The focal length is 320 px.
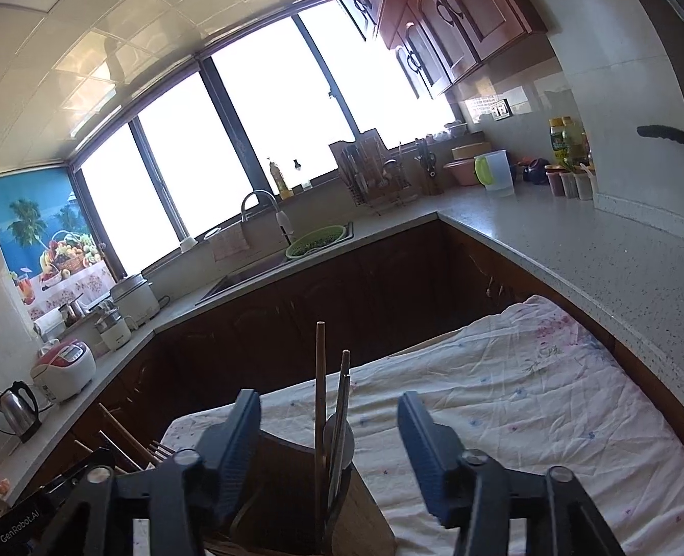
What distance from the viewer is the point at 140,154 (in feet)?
5.797

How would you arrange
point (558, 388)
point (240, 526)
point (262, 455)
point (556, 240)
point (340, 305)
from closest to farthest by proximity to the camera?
point (240, 526), point (262, 455), point (558, 388), point (556, 240), point (340, 305)

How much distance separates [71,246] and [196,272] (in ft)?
3.352

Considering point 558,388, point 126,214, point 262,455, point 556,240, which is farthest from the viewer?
point 126,214

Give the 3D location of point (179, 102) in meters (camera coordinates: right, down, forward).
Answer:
(-1.062, -1.225, 1.686)

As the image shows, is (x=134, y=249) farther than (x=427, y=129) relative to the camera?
Yes

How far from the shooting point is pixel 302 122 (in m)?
1.741

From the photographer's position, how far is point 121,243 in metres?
1.967

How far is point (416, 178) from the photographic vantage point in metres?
1.502

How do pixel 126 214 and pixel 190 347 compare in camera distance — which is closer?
pixel 190 347

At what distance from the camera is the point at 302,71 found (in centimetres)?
163.9

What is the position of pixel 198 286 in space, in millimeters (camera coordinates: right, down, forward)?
(-911, 37, 1859)

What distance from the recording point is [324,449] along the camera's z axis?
0.174 m

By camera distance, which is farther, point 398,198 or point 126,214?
point 126,214

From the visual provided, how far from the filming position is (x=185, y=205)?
1.912 meters

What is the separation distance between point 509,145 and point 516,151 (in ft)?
0.242

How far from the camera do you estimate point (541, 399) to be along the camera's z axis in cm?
29.5

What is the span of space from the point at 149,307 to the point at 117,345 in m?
0.384

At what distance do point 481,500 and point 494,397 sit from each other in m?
0.328

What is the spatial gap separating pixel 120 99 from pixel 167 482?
2.549 m

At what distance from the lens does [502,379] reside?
1.168 feet

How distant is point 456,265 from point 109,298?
6.539 feet

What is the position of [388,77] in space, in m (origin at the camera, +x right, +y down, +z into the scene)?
(0.296, -1.233, 1.629)
